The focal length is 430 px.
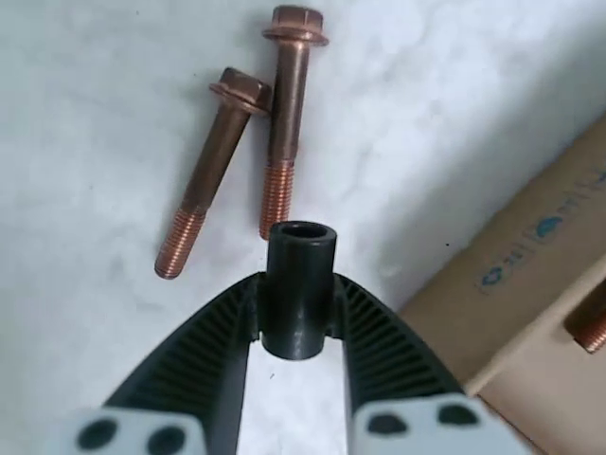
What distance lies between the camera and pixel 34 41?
0.13 metres

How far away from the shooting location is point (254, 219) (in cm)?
15.0

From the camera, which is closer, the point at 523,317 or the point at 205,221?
the point at 523,317

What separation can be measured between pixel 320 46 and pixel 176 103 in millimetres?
50

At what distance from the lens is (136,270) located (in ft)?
0.50

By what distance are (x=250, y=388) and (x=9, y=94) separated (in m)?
0.13

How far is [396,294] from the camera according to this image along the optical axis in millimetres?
161

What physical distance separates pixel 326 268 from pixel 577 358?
12.4 centimetres

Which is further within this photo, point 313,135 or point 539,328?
point 313,135

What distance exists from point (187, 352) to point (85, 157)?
0.271 feet

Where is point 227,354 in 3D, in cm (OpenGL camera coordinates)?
(-1.9, -2.9, -9.6)

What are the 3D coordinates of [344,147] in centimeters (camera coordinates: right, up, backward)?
(1.1, 2.8, -14.6)

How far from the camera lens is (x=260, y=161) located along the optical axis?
0.14 metres

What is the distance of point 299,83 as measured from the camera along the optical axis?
0.429ft

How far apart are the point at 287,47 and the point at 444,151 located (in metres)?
0.06

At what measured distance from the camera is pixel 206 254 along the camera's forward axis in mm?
152

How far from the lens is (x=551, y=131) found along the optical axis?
150 millimetres

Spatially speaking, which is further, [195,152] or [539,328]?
[195,152]

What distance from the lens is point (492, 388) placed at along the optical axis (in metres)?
0.17

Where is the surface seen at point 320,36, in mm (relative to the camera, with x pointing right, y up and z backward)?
(2, 56, -125)
